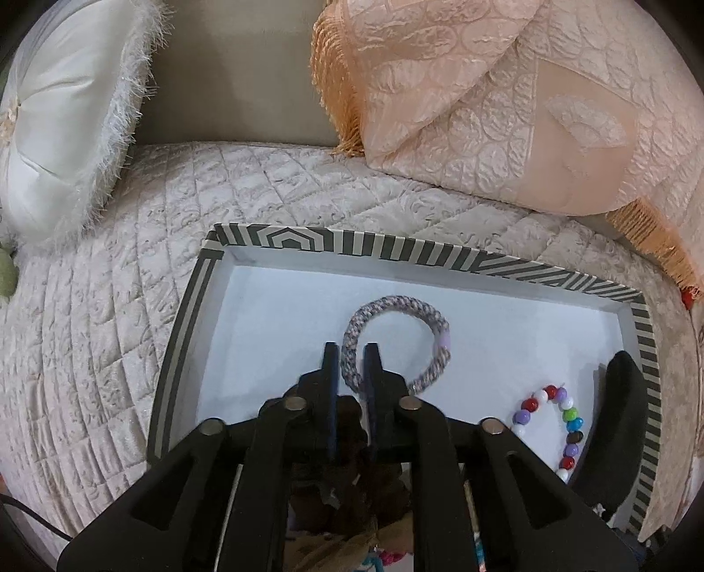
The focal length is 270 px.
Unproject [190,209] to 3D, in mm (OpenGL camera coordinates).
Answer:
(-132, 66, -192)

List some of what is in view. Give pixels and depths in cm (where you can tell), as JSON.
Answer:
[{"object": "striped-rimmed rectangular tray", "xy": [347, 242], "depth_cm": 13.7}, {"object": "woven grey-and-lilac cord bracelet", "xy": [396, 341]}]

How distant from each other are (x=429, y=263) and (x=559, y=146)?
161 mm

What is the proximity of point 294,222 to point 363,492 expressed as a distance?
0.168 m

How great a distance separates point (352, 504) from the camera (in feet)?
0.280

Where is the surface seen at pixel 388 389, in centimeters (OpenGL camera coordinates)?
(1.4, -3.5, -8.9)

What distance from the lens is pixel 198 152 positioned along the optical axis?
0.246 meters

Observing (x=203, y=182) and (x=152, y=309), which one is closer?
(x=152, y=309)

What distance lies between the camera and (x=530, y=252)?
18.2 cm

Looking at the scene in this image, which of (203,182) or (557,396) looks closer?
(557,396)

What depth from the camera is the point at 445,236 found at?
184mm

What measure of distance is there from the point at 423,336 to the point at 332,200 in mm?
119

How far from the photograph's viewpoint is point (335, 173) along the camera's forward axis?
0.216 m

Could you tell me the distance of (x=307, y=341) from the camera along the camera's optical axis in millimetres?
140

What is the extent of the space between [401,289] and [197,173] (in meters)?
0.221

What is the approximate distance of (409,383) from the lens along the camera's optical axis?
132 millimetres

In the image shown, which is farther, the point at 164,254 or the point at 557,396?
the point at 164,254

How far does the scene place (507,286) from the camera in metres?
0.149
